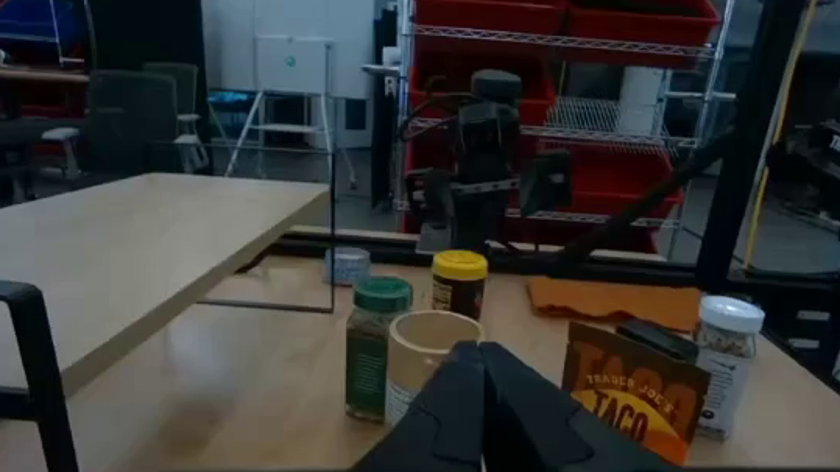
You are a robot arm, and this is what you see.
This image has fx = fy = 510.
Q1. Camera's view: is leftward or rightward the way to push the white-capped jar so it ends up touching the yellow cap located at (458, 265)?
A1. Leftward

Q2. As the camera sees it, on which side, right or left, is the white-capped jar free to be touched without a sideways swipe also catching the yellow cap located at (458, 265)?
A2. Right

